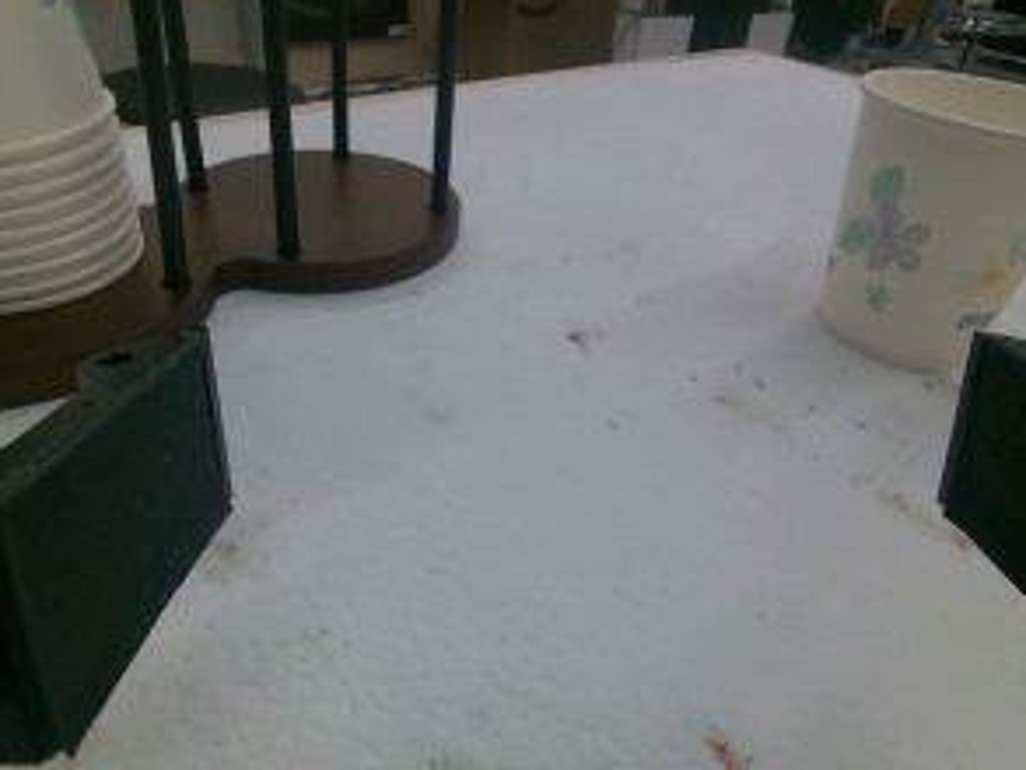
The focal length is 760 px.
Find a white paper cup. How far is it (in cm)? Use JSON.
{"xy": [975, 155], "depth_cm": 20.5}
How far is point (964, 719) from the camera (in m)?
0.143
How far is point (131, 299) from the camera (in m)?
0.217
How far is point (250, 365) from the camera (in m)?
0.214
